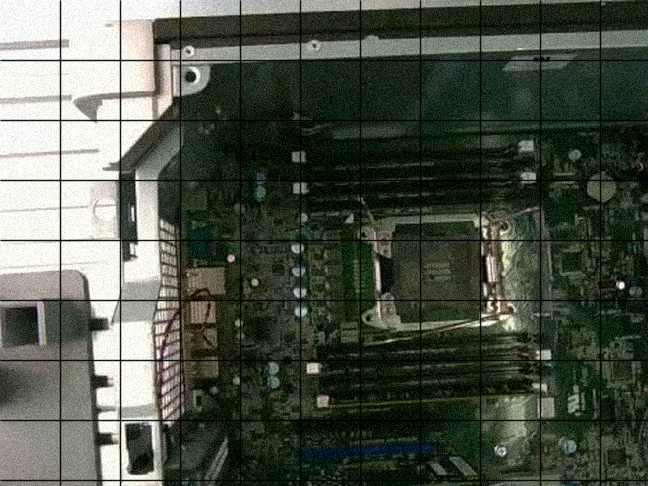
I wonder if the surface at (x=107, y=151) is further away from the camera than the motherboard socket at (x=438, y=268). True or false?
False.

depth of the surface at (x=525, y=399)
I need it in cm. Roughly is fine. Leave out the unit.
36

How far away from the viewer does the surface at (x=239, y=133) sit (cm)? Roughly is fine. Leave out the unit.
34

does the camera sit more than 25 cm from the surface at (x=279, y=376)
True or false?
True.

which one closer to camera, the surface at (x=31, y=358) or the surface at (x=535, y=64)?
surface at (x=535, y=64)

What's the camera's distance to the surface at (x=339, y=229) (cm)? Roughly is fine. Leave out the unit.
36

